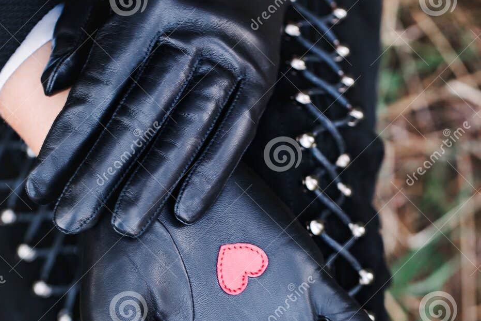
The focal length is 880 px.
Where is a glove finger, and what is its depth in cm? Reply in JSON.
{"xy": [85, 110], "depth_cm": 37.8}
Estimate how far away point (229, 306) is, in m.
0.40
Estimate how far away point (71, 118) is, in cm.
37.8
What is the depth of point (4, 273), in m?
0.46
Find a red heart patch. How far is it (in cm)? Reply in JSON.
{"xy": [239, 266], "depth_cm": 40.2}
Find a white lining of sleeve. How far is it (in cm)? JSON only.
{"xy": [23, 52], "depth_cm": 41.5}
